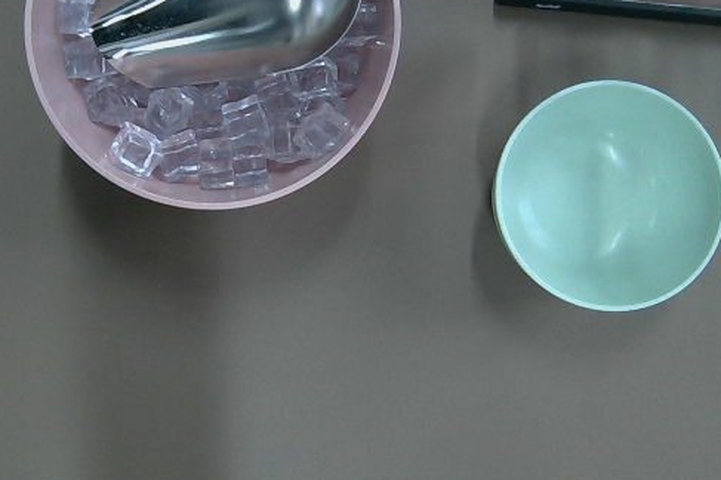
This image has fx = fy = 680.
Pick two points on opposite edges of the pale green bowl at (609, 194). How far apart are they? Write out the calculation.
Actual size ≈ 13.3 cm
Edge pixels: (531, 115), (693, 277)
Size in pixels = sqrt((693 - 531)^2 + (277 - 115)^2) = 229 px
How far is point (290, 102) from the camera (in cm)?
39.5
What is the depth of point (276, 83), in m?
0.394
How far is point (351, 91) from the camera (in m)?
0.390
